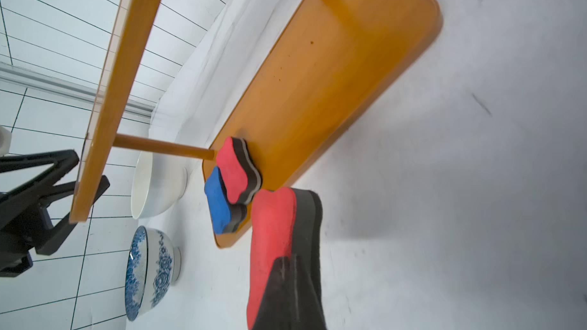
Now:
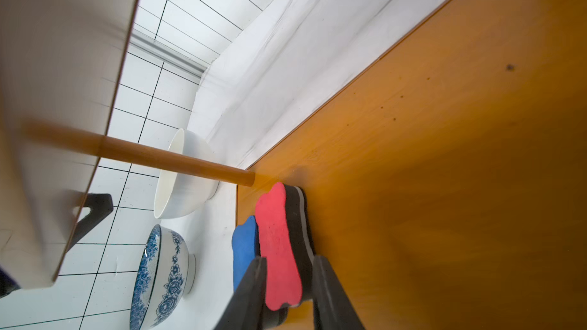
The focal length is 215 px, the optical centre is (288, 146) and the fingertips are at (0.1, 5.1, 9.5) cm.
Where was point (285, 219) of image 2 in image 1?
[234, 154]
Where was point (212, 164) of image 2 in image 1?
[182, 145]
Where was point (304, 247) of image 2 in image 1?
[248, 163]
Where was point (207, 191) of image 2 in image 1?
[179, 187]
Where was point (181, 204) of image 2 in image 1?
[159, 197]
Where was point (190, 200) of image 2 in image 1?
[166, 193]
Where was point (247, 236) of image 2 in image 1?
[214, 179]
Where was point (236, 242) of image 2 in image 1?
[207, 188]
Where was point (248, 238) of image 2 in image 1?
[214, 181]
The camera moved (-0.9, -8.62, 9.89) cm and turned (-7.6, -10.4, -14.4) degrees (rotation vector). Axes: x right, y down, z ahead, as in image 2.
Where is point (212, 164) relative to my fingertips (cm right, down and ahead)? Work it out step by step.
Same point in image 1: (182, 145)
Lens distortion: small
Corrected for the turn = (182, 145) rotated by (7.6, 10.4, 14.4) degrees = (232, 97)
Disparity in y = 97 - 164 = -67 px
Pixels from centre = 97 - 146 = -49 px
Depth = (focal length · move down - pixels from centre · move ahead) / disparity = (215 · (-8.62) - (-49) · 9.89) / (-67) = (-1853.3 - (-484.61)) / (-67) = -1368.69 / (-67) = 20.4 cm
Right of the camera = (x - centre x) · depth / focal length = (212 - 288) · 20.4 / 215 = -7.2 cm
Down from the camera = (y - centre y) · depth / focal length = (164 - 146) · 20.4 / 215 = 1.7 cm
From the fingertips = (right, down, depth) - fingertips = (-7.2, 1.7, 20.4) - (0.1, 5.1, 9.5) = (-7.3, -3.4, 10.9) cm
Would closing now pinch that exact spot? no
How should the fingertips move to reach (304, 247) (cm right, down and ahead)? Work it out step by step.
Same point in image 1: (248, 163)
Lens distortion: small
Corrected for the turn = (248, 163) rotated by (7.6, 10.4, 14.4) degrees = (288, 129)
Disparity in y = 129 - 247 = -118 px
Pixels from centre = 129 - 146 = -17 px
Depth = (focal length · move down - pixels from centre · move ahead) / disparity = (215 · (-8.62) - (-17) · 9.89) / (-118) = (-1853.3 - (-168.13)) / (-118) = -1685.17 / (-118) = 14.3 cm
Right of the camera ≈ 1.1 cm
Down from the camera ≈ 6.3 cm
From the fingertips = (right, down, depth) - fingertips = (1.1, 6.3, 14.3) - (0.1, 5.1, 9.5) = (1.0, 1.2, 4.8) cm
Would closing now pinch that exact spot? no
